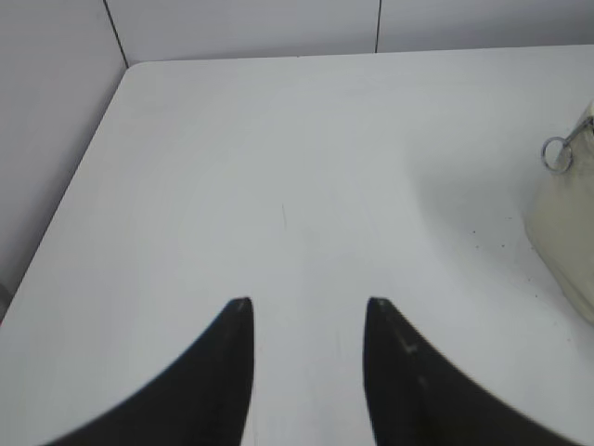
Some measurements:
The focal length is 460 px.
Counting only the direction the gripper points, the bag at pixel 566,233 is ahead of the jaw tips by 256 millimetres.
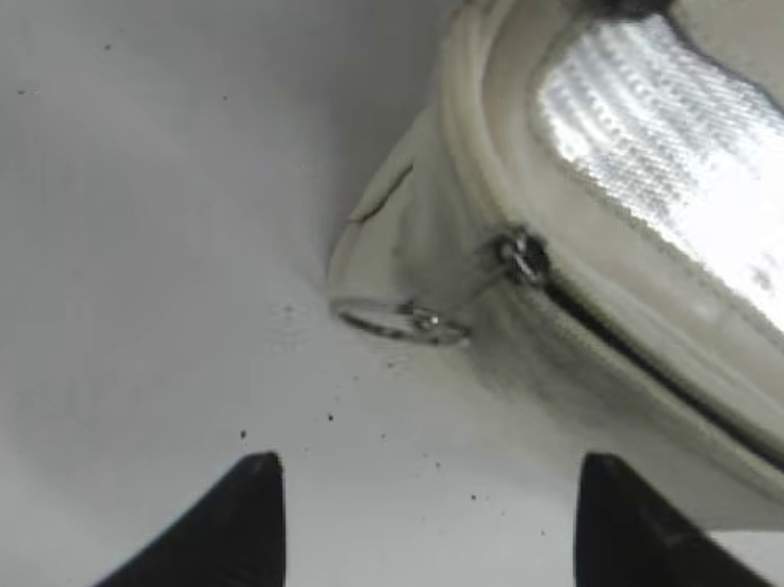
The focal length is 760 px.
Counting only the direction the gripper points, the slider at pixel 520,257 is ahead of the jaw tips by 24 millimetres.
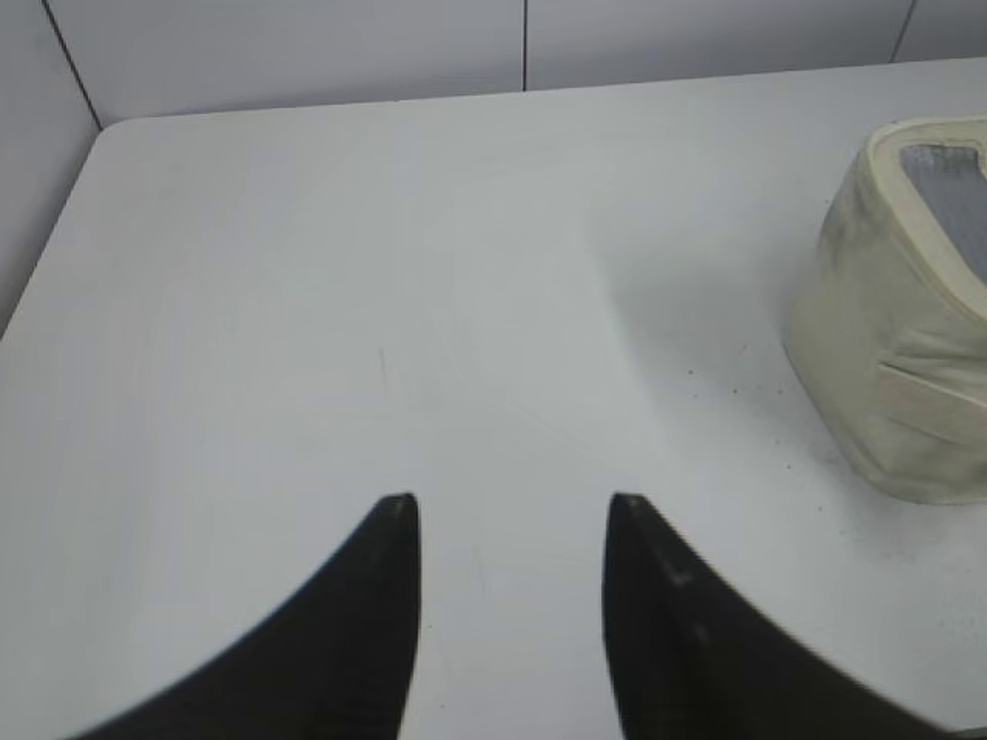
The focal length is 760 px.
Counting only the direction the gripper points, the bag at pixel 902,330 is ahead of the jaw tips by 218 millimetres.
